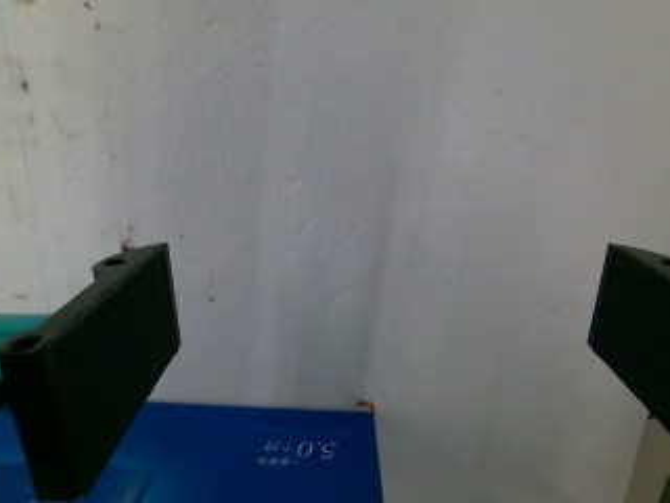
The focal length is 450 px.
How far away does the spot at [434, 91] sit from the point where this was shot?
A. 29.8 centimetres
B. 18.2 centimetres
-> B
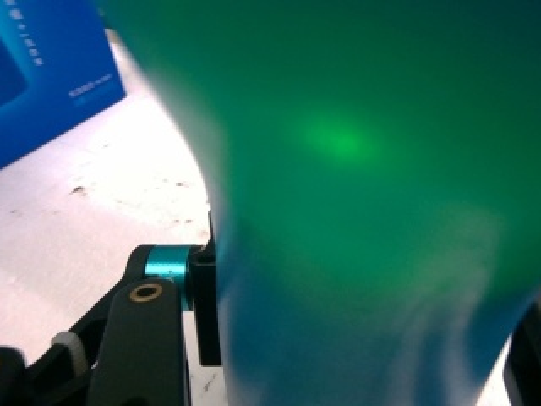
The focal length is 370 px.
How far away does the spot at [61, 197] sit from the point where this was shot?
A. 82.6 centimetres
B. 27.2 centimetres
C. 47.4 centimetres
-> B
